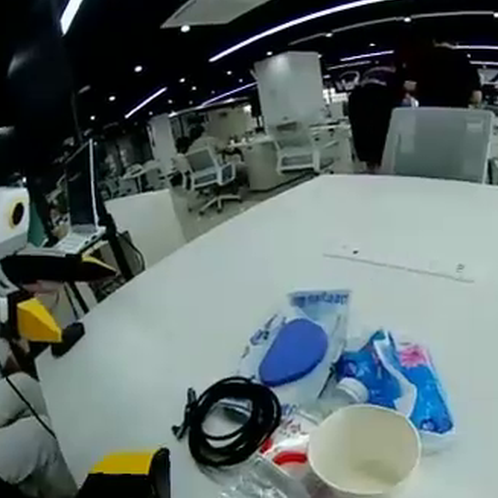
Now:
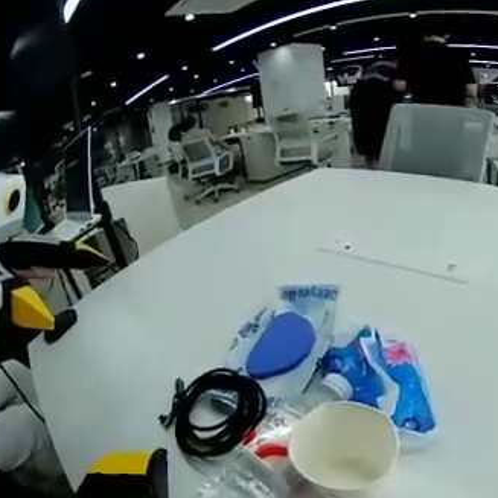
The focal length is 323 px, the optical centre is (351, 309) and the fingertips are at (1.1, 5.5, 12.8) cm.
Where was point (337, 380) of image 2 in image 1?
[352, 384]
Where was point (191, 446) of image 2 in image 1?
[205, 456]
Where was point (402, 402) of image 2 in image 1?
[420, 404]
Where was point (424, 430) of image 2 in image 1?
[442, 431]
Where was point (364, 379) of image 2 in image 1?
[380, 383]
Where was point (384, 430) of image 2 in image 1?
[405, 432]
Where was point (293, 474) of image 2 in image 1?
[313, 480]
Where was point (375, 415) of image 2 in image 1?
[395, 417]
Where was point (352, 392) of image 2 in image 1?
[368, 395]
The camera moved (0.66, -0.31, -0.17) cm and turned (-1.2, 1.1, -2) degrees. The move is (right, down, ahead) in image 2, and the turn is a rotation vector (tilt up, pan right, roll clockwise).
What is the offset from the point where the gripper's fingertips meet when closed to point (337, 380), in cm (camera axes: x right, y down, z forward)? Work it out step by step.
Match in image 1: (352, 384)
Lens distortion: small
Corrected for the turn = (352, 384) rotated by (1.2, -1.1, 2) degrees = (343, 377)
Parallax in x = 343 − 337 = 6 px, too small to triangulate
Estimated depth ≈ 30.0 cm
Right of the camera ≈ -1.3 cm
Down from the camera ≈ 6.8 cm
From the fingertips = (right, down, depth) − fingertips = (-1.3, 6.8, 30.0) − (1.1, 5.5, 12.8) = (-2.4, 1.3, 17.2) cm
Between the fingers? no
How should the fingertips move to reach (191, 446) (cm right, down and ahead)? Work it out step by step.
Match in image 1: (205, 456)
Lens distortion: too large to triangulate
Estimated depth ≈ 28.6 cm
Right of the camera ≈ -16.8 cm
Down from the camera ≈ 14.5 cm
From the fingertips = (right, down, depth) − fingertips = (-16.8, 14.5, 28.6) − (1.1, 5.5, 12.8) = (-17.9, 9.0, 15.8) cm
Between the fingers? no
